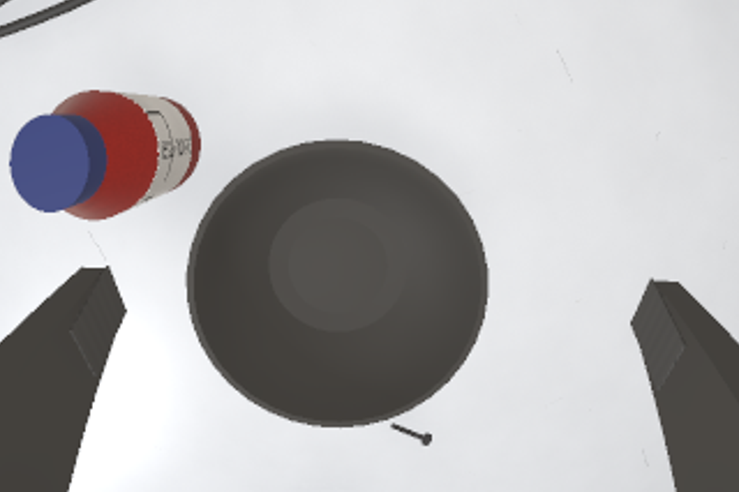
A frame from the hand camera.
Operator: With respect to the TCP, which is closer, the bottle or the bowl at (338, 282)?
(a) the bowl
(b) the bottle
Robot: b
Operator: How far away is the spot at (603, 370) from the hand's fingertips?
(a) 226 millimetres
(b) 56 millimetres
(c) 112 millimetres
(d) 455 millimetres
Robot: a
